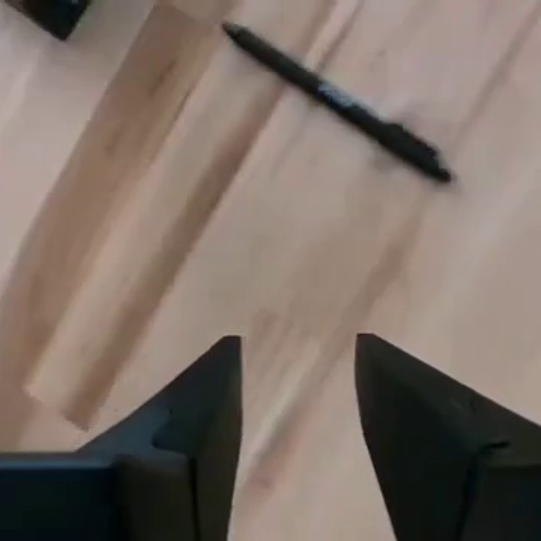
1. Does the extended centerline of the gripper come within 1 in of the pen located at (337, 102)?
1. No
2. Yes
1
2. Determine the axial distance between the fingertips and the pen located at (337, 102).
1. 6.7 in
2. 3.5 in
1
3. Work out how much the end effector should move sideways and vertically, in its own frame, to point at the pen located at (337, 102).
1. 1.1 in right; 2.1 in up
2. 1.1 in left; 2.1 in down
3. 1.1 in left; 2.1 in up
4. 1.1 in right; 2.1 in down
1
